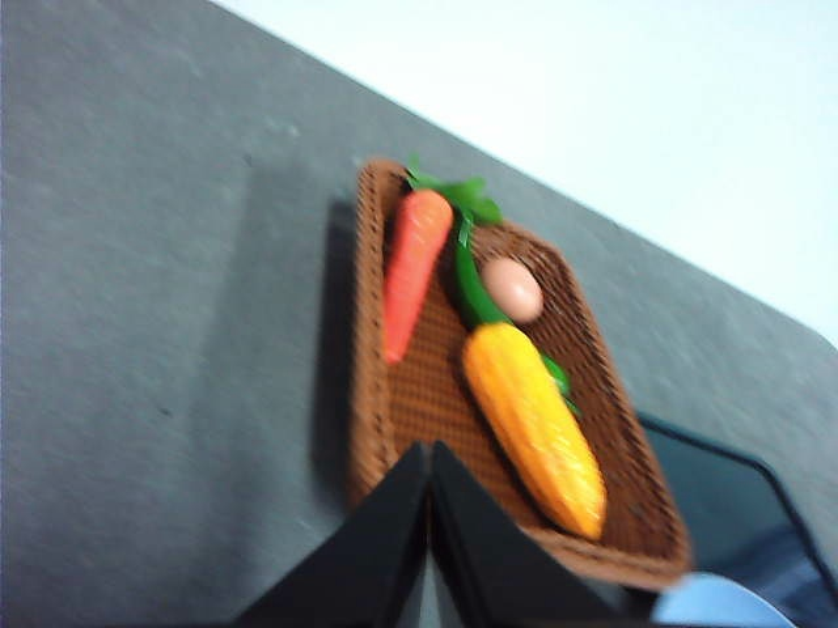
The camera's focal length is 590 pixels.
gripper advance to level with the corn at pixel (537, 431):
18.9 centimetres.
side shift to align with the brown wicker basket at pixel (414, 399):
Left 1.0 centimetres.
lateral correction for the corn at pixel (537, 431):
Right.
lens-to-brown wicker basket at pixel (414, 399) distance:
36.0 centimetres.
